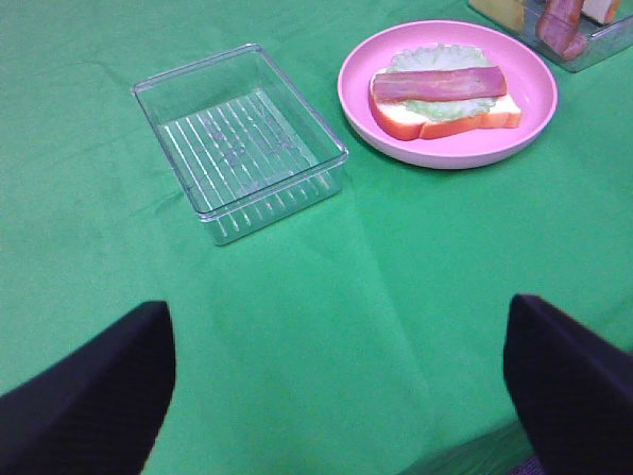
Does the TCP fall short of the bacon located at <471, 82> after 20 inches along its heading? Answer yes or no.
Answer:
No
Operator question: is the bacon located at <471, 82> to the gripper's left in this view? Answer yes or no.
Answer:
No
